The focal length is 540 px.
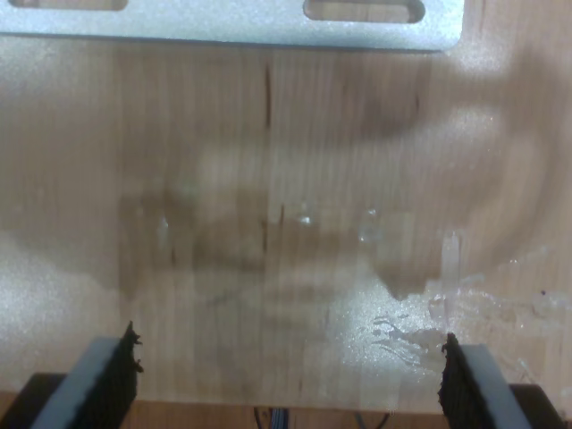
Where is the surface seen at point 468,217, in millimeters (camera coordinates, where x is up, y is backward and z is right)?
(-2, -172, 55)

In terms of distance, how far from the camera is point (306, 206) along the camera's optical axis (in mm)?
171

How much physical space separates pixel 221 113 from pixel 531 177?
0.10 meters

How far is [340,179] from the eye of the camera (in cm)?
16.9

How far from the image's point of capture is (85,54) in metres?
0.16

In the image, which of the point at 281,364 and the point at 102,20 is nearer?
the point at 102,20

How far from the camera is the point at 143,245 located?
175mm

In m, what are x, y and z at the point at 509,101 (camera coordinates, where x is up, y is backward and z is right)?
(0.033, -0.162, 0.064)

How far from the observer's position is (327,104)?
0.530 ft

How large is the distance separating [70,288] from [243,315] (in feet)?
0.19

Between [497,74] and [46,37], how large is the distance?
0.428 feet

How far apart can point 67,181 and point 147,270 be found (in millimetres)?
37

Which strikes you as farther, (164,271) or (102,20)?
(164,271)

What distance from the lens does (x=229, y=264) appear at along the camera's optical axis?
0.18 metres

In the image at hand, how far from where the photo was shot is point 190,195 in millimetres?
170

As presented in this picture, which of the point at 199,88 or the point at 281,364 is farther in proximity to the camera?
the point at 281,364

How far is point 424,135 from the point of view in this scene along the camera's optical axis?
165mm

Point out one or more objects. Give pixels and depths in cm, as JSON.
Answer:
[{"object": "slotted metal bar", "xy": [231, 27], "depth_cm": 15.3}]
